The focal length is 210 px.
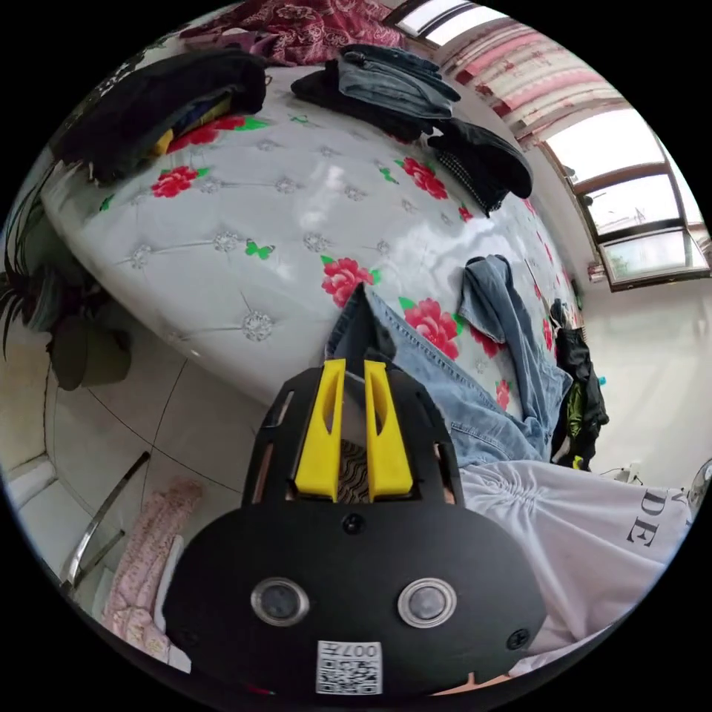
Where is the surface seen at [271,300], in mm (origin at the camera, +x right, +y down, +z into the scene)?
(-169, -119, 365)

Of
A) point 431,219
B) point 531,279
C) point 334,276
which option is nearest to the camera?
point 334,276

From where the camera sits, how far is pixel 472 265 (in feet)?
2.021

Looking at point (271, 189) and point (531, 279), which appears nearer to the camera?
point (271, 189)

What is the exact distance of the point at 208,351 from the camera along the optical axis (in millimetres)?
319

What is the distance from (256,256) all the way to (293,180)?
0.267 metres

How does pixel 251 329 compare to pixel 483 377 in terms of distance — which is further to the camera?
pixel 483 377

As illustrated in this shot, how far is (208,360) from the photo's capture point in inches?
12.73

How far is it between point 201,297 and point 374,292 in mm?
369

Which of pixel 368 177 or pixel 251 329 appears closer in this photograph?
pixel 251 329

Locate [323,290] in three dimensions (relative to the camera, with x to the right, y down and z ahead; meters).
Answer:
(-0.076, -0.153, 0.418)

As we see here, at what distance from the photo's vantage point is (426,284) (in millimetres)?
558

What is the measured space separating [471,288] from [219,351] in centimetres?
75.4

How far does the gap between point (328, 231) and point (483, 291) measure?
0.551 metres

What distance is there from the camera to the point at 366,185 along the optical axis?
1.638 feet

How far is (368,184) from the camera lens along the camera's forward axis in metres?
0.502

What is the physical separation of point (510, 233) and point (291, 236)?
4.579 feet

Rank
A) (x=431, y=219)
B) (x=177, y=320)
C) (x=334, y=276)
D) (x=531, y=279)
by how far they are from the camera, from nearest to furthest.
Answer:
1. (x=177, y=320)
2. (x=334, y=276)
3. (x=431, y=219)
4. (x=531, y=279)

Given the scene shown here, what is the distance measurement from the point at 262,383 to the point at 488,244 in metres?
1.087

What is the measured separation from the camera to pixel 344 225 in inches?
17.97

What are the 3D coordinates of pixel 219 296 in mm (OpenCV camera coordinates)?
(-261, -124, 322)

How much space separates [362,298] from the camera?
43.9 centimetres

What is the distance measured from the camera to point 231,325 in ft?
1.084
